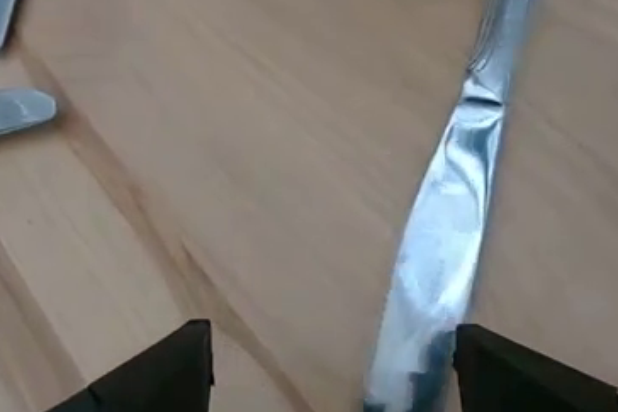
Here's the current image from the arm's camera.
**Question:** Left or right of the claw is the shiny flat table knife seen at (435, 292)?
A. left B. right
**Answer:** B

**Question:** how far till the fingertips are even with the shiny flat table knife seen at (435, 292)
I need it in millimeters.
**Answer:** 25 millimeters

